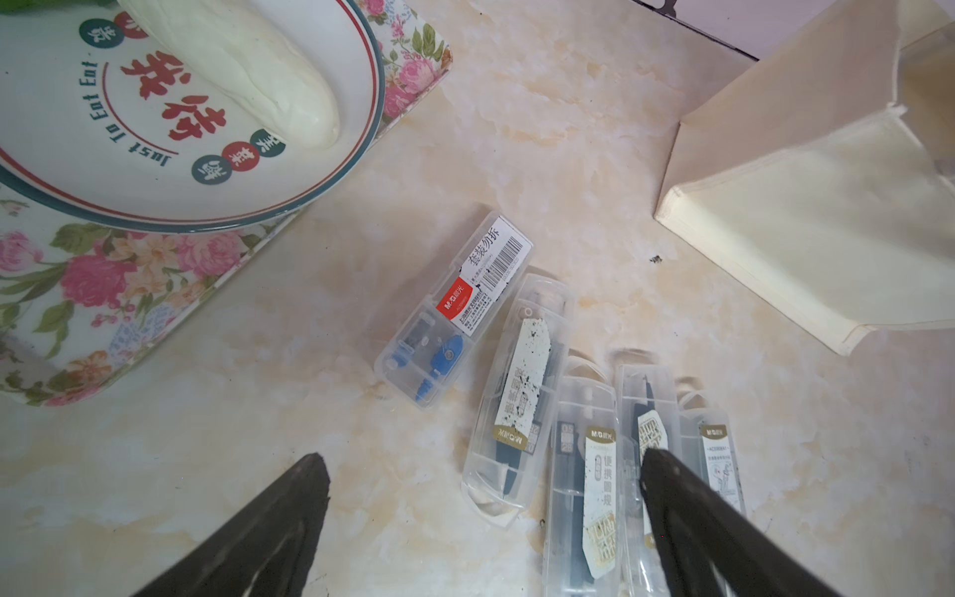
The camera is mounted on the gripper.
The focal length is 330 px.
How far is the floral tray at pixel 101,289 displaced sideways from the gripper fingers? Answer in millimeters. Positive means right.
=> -186
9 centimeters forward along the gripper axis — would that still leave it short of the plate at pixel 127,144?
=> yes
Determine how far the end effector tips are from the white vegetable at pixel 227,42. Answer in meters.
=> 0.212
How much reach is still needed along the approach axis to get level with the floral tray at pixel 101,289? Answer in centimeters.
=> 8.3
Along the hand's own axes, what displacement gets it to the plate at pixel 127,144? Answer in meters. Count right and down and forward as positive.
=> [-0.186, -0.071, 0.126]
